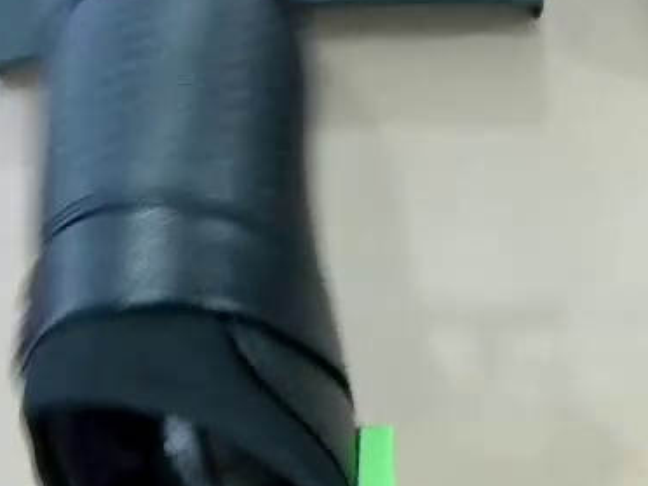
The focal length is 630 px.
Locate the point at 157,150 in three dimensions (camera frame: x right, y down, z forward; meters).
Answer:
(-0.034, -0.019, 0.126)

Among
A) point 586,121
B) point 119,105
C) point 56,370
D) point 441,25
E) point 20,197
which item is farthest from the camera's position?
point 20,197

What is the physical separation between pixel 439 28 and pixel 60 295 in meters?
0.383

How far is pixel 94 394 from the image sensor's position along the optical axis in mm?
104

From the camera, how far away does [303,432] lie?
11.4cm

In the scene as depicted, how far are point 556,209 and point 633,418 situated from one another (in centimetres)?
14.9

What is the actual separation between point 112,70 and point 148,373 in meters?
0.071

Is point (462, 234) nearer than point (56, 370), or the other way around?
point (56, 370)

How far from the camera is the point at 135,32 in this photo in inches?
5.41

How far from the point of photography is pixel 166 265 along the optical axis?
11.6 cm

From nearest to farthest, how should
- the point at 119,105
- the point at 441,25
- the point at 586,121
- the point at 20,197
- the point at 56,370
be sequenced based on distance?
the point at 56,370 < the point at 119,105 < the point at 586,121 < the point at 441,25 < the point at 20,197

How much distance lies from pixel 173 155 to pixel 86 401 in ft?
0.171

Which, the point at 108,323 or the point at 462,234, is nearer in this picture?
the point at 108,323

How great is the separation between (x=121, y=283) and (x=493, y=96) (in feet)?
1.180

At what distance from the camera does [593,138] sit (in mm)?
402

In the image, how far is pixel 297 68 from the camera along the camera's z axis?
15.3 cm

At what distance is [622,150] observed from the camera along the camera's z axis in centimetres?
39.7

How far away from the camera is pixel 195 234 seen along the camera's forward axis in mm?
121

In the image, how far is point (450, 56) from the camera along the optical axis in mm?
430

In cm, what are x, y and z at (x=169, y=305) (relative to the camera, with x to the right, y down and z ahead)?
(-2.8, 1.1, 11.3)

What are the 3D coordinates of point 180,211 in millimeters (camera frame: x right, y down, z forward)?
(-28, -6, 122)

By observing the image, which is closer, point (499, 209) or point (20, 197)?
point (499, 209)

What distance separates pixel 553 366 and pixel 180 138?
0.330 m
